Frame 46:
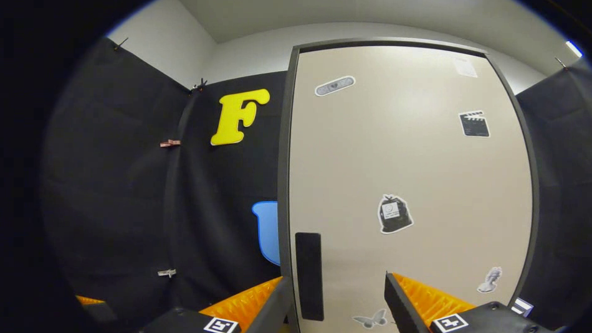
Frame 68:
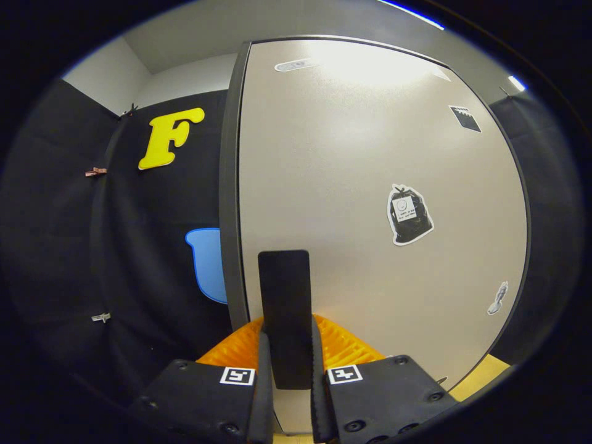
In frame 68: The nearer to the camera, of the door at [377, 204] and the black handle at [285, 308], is the black handle.
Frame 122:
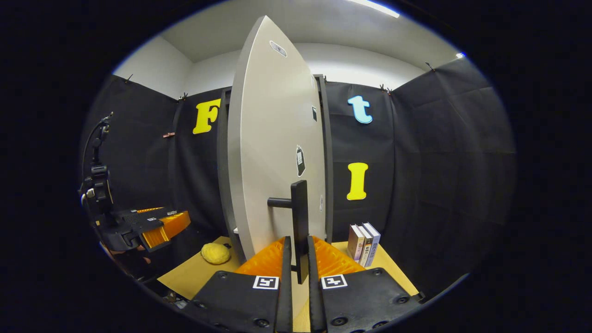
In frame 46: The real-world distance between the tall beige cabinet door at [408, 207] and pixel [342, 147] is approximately 123 mm.
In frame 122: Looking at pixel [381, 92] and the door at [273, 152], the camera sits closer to the door at [273, 152].
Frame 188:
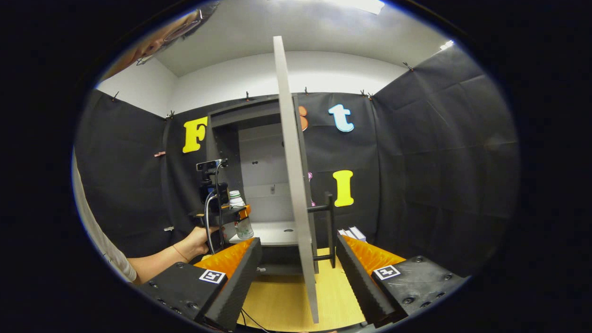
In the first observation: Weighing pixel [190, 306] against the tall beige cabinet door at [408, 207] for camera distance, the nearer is the tall beige cabinet door at [408, 207].
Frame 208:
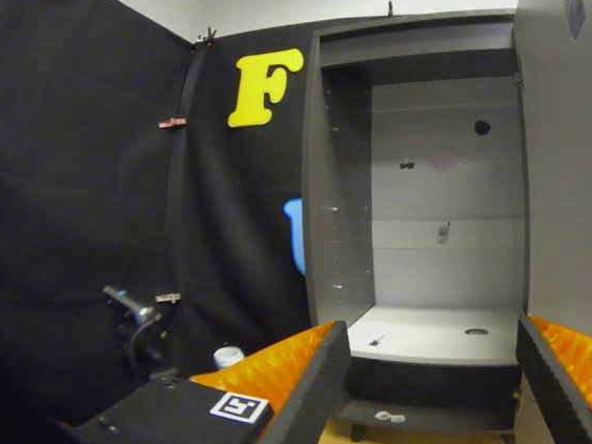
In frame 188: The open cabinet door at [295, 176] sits 157 mm from the camera.
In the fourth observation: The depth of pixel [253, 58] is 1107 mm.
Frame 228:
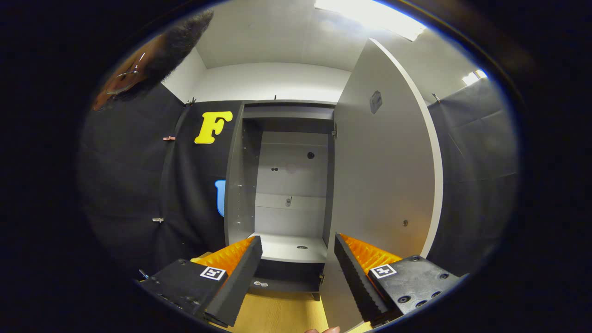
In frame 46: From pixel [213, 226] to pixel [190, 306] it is 527 mm.
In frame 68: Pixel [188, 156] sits 635 mm from the camera.
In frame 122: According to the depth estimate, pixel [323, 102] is 320 mm from the camera.
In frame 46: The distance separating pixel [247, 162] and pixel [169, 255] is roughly 622 mm.
